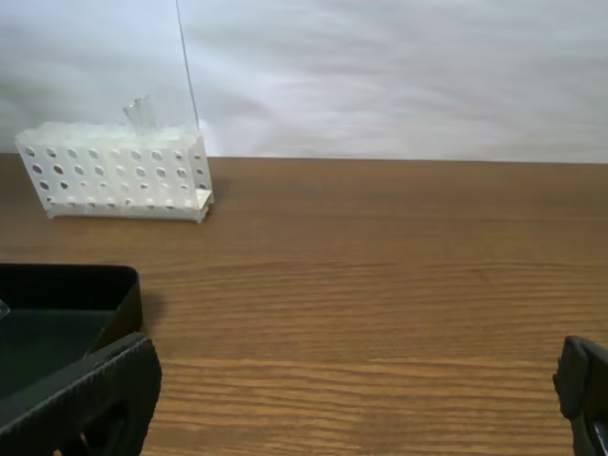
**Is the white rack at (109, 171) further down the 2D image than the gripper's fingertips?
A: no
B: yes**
A

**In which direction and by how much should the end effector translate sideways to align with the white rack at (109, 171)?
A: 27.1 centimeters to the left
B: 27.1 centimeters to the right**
A

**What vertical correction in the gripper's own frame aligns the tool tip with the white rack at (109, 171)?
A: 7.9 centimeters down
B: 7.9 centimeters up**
A

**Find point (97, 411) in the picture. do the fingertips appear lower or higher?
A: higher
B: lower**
A

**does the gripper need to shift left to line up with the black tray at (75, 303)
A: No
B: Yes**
B

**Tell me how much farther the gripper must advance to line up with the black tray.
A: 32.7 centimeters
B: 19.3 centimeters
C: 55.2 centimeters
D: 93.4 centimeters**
B

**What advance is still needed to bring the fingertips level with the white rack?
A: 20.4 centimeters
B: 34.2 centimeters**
B

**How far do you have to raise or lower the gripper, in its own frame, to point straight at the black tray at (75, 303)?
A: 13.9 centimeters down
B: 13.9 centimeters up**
A

